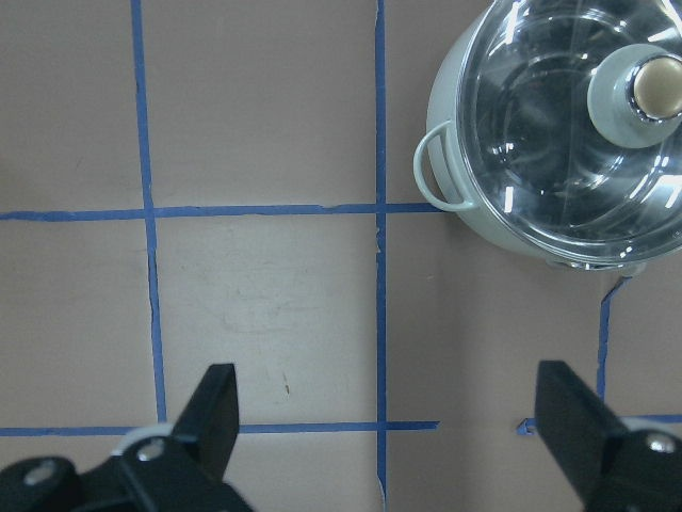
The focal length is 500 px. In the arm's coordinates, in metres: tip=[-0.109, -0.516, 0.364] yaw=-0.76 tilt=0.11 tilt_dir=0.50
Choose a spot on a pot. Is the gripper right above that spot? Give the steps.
Pot: at (552, 139)
Where the gripper would land: (357, 256)
Offset right in the image ≈ 0.182 m
Offset up in the image ≈ 0.111 m
Image right, in the arm's axes = (cos(yaw), sin(yaw)) = (cos(-0.76), sin(-0.76)) = (0.725, -0.689)
Image up, in the arm's axes = (-sin(yaw), cos(yaw)) = (0.689, 0.725)
Move = offset right * image right + offset up * image up = 0.182 * (0.725, -0.689) + 0.111 * (0.689, 0.725) = (0.208, -0.045) m
Goal = tip + move = (-0.109, -0.516) + (0.208, -0.045) = (0.099, -0.561) m
Length of the move = sqrt(0.208^2 + (-0.045)^2) = 0.213 m
Lined up (within 0.02 m)? 0.213 >= 0.02, so no
